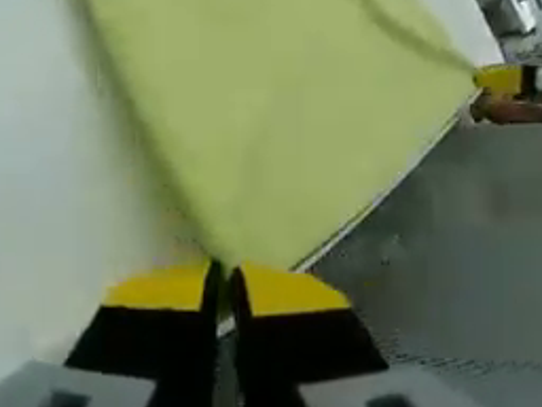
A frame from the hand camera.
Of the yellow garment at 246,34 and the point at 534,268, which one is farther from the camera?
the point at 534,268
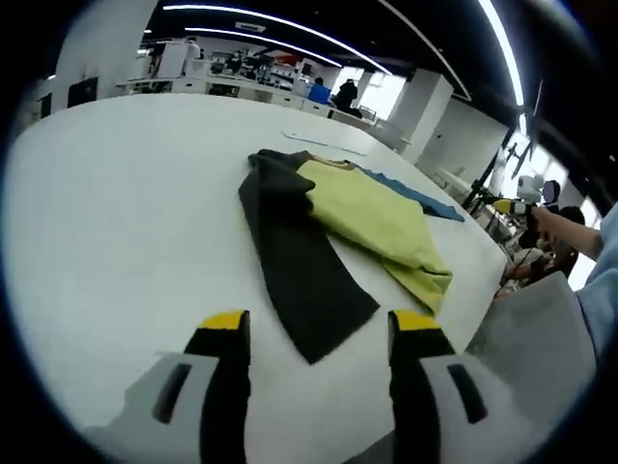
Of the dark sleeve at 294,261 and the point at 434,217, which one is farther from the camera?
the point at 434,217
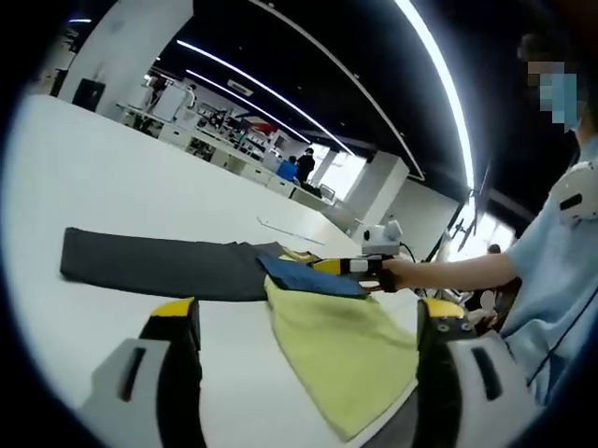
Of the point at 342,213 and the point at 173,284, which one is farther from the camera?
the point at 342,213
